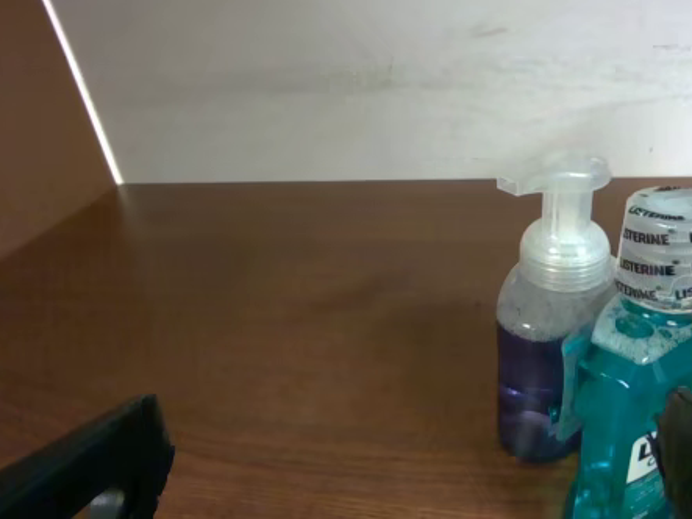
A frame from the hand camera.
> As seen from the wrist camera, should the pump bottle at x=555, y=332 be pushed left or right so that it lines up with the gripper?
left
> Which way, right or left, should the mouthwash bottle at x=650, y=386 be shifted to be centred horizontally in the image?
left
